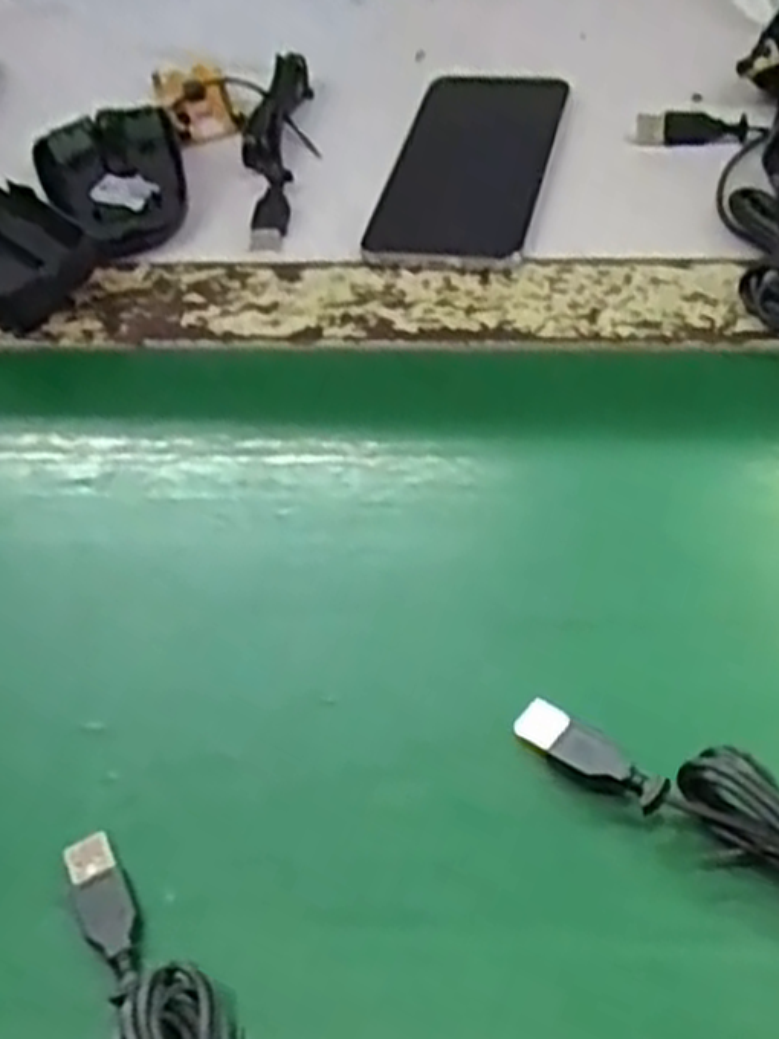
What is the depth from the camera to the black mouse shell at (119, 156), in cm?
55.2
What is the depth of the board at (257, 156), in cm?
56.4
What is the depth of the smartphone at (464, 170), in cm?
54.2
